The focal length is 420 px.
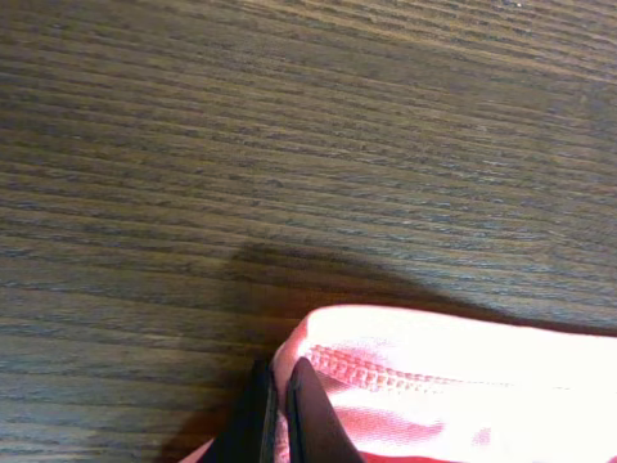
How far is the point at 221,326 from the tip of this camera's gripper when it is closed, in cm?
1.9

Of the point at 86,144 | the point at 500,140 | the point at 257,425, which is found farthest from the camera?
the point at 500,140

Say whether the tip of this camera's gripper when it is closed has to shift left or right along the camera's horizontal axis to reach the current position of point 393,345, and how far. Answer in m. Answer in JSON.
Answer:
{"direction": "right", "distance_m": 0.027}

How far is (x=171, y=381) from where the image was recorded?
0.310 feet

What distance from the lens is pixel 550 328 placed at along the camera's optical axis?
0.117m

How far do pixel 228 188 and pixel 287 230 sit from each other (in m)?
0.017

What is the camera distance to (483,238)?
4.35 inches

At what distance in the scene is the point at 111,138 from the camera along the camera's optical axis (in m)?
0.088

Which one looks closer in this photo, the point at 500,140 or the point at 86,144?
the point at 86,144

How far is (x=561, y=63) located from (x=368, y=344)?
8.8 cm

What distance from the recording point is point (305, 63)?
0.316ft

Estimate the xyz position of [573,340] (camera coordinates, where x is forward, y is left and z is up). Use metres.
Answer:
(0.116, -0.071, -0.029)

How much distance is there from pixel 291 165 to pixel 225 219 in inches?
0.78

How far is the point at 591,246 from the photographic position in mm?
119

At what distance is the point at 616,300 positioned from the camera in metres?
0.122

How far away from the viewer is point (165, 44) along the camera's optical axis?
0.089 metres

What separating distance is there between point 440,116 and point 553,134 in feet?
0.109

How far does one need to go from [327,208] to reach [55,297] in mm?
64

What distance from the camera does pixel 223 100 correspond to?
93 millimetres

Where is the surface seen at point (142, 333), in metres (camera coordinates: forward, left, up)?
(0.092, 0.038, -0.023)

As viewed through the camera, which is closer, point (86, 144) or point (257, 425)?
point (257, 425)

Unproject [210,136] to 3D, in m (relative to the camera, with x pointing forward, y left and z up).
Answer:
(0.093, 0.022, 0.021)

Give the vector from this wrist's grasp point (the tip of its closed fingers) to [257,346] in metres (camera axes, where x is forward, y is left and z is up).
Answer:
(0.004, 0.006, 0.007)

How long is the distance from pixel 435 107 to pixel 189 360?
0.279 ft

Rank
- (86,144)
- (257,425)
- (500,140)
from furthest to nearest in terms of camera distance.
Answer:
(500,140), (86,144), (257,425)

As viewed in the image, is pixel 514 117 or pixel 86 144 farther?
pixel 514 117

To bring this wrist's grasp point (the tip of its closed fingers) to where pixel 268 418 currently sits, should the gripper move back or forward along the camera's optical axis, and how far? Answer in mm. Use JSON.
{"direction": "back", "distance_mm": 28}
